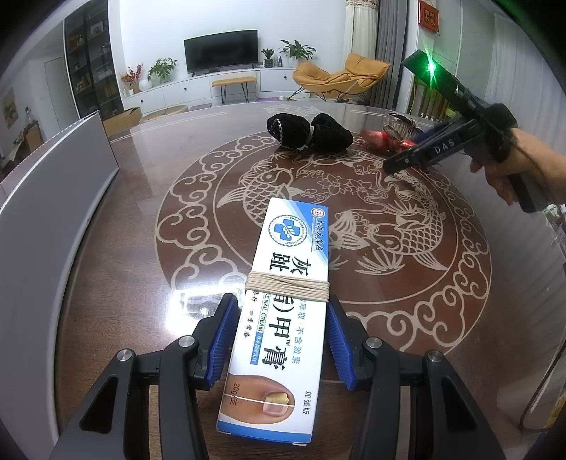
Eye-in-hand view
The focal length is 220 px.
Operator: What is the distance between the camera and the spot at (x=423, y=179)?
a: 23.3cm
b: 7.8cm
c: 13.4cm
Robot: a
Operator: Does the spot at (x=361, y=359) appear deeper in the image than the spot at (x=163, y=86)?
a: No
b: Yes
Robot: a
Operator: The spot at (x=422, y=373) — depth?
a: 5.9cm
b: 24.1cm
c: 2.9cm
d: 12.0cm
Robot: a
